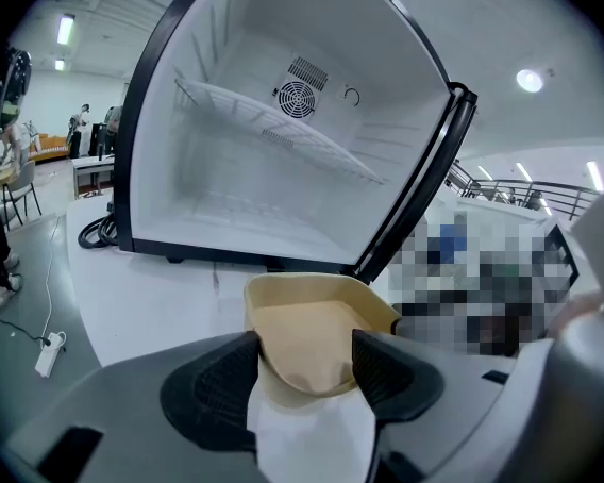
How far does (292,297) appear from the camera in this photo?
0.141 metres

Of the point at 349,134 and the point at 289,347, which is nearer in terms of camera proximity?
the point at 289,347

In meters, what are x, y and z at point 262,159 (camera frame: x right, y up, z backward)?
(-0.090, 0.187, -0.339)

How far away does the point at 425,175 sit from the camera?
23.7 cm

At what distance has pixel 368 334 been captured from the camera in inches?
3.14

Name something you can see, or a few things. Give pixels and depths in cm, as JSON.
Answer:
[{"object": "container", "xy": [313, 335], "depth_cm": 12.8}, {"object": "fridge", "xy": [280, 157], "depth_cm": 35.4}]

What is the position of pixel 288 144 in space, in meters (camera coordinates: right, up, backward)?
(-0.031, 0.226, -0.343)

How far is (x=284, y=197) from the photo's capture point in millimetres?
406

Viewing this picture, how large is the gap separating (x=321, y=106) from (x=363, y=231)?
306mm

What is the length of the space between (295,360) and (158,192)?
0.254m

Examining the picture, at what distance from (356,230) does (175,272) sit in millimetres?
334

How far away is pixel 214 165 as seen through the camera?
0.988ft

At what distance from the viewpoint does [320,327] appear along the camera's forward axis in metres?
0.135

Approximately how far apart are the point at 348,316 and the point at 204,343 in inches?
5.22

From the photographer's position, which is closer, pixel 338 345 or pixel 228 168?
pixel 338 345

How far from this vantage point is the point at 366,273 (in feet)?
1.045

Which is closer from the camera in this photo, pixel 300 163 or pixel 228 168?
pixel 228 168

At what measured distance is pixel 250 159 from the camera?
328mm
